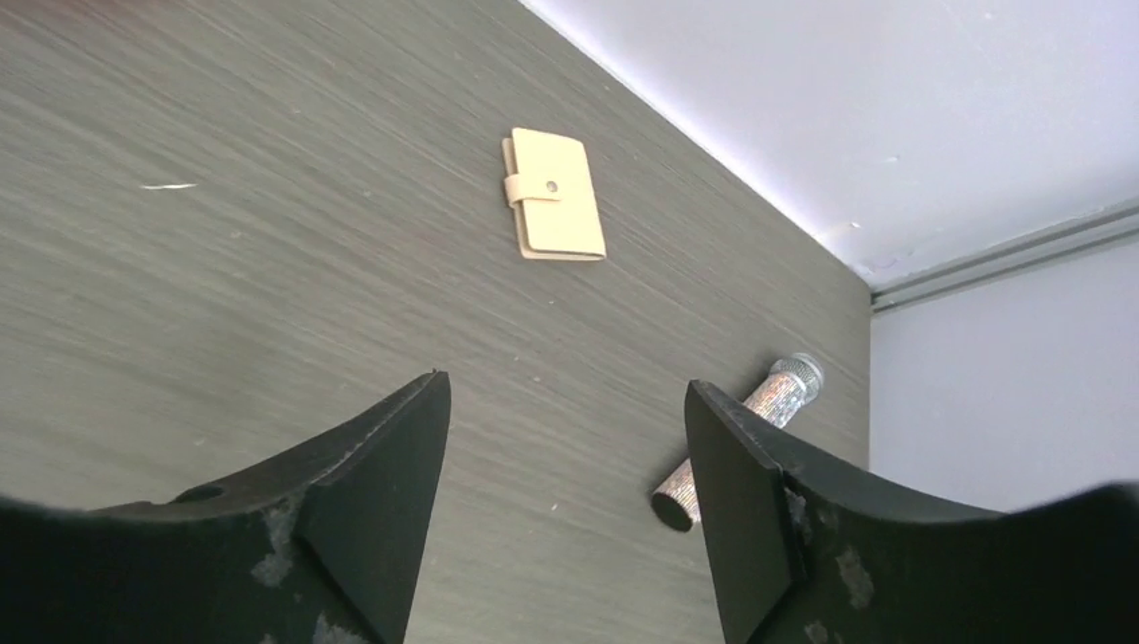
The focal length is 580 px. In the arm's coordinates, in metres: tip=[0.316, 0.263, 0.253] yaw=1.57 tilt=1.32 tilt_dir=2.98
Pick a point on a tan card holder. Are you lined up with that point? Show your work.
Tan card holder: at (551, 200)
Where the gripper would land if lowered straight down: (352, 484)
Offset right in the image ~ 0.116 m
Offset up in the image ~ 0.227 m
Image right, in the arm's axes = (cos(yaw), sin(yaw)) = (cos(1.57), sin(1.57)) = (0.001, 1.000)
Image up, in the arm's axes = (-sin(yaw), cos(yaw)) = (-1.000, 0.001)
Move = offset right * image right + offset up * image up = 0.116 * (0.001, 1.000) + 0.227 * (-1.000, 0.001) = (-0.227, 0.116) m
Goal = tip + move = (0.316, 0.263) + (-0.227, 0.116) = (0.089, 0.379) m
Distance to move = sqrt((-0.227)**2 + 0.116**2) = 0.255 m
Lined up (within 0.02 m)? 0.255 >= 0.02, so no
